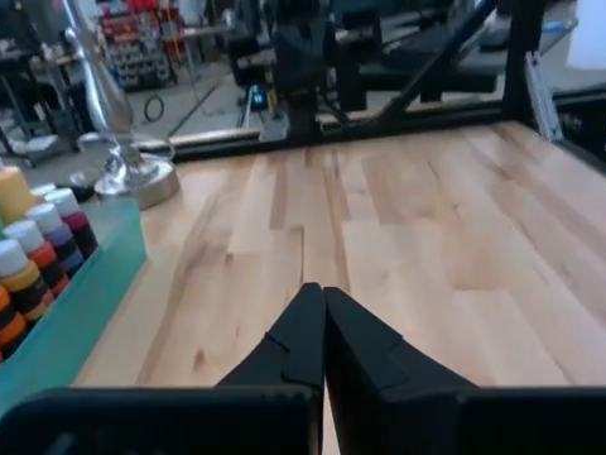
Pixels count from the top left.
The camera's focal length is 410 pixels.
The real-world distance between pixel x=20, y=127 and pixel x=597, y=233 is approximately 4.689 m.
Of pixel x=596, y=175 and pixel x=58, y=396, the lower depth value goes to pixel x=58, y=396.
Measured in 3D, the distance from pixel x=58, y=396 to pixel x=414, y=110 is 0.770 m.
